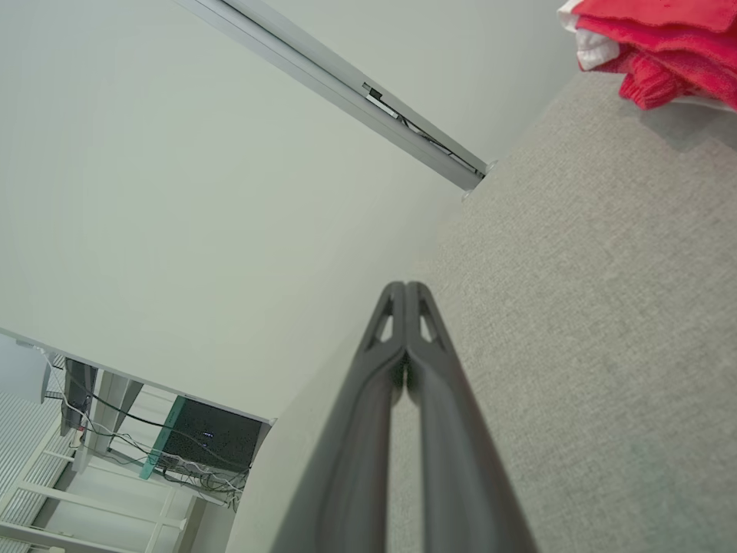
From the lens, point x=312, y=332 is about 97.1 cm away.
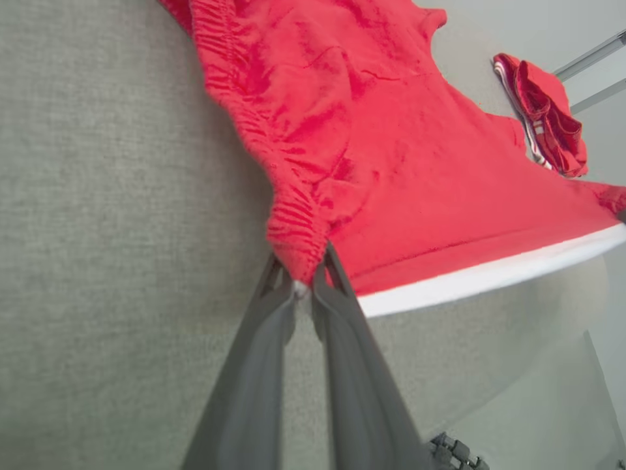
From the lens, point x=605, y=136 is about 93.6 cm away.
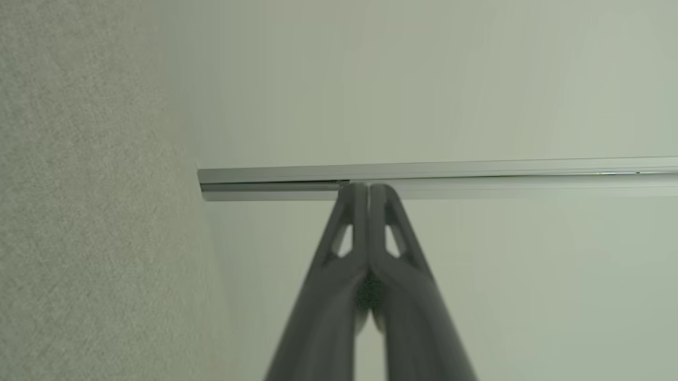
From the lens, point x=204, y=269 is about 42.3 cm away.
